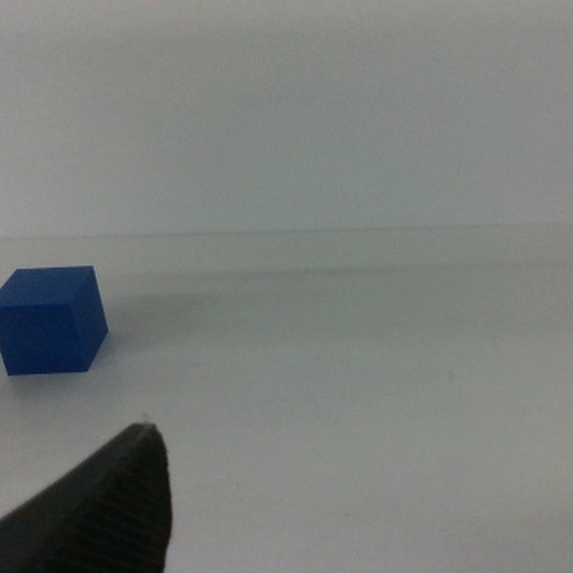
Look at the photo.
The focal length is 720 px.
### How far forward must the end effector still travel before its fingertips draw level with the blue cube?
A) 300 millimeters
B) 635 millimeters
A

### What's the lateral misalignment of the blue cube relative to the jaws?
A) left: 188 millimeters
B) right: 188 millimeters
A

